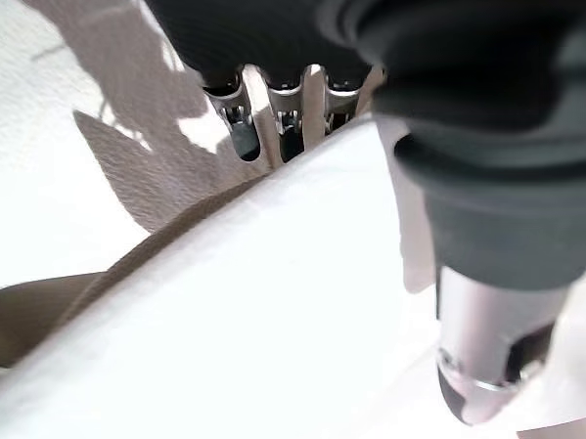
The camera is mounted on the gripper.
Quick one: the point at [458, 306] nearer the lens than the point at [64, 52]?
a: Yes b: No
a
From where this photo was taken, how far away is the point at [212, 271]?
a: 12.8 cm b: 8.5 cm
b
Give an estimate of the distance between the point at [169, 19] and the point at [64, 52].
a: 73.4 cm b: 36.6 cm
b
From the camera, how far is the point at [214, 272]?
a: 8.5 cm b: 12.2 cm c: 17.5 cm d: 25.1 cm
a
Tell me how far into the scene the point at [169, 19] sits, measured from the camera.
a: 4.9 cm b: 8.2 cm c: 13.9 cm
b
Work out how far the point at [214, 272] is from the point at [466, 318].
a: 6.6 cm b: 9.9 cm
a
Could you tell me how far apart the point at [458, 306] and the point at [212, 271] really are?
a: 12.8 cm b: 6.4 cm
b
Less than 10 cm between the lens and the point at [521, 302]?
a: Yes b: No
a
